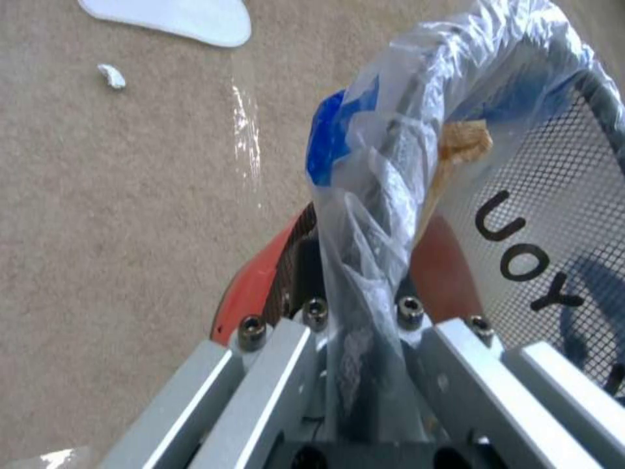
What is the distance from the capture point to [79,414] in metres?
0.338

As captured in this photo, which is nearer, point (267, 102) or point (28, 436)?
point (28, 436)

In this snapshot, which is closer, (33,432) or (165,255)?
(33,432)

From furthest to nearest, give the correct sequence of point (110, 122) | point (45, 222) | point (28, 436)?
1. point (110, 122)
2. point (45, 222)
3. point (28, 436)

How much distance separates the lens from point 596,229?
0.561 feet

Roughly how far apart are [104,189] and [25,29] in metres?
0.200

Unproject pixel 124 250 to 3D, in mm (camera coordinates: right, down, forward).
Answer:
(-239, 18, 401)

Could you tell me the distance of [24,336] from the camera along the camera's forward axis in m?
0.337

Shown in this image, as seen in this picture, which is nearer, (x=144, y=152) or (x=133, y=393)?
(x=133, y=393)

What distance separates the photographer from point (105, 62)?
460 millimetres

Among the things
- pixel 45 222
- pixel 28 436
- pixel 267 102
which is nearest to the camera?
pixel 28 436

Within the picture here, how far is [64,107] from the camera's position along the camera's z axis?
41.9cm

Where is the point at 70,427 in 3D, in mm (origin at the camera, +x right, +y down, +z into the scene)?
(-255, 155, 332)

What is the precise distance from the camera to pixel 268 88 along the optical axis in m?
0.574

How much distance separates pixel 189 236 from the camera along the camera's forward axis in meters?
0.441

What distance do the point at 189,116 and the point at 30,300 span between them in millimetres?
269

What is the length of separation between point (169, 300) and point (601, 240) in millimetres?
418

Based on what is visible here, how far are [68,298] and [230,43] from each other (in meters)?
0.393

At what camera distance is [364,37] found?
29.05 inches

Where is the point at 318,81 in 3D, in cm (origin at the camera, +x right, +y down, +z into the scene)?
(1.3, -22.4, 63.2)

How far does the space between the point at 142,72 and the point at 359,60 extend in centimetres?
43.6

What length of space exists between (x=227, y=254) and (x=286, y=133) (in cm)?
20.2

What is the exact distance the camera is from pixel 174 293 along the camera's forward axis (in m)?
0.411
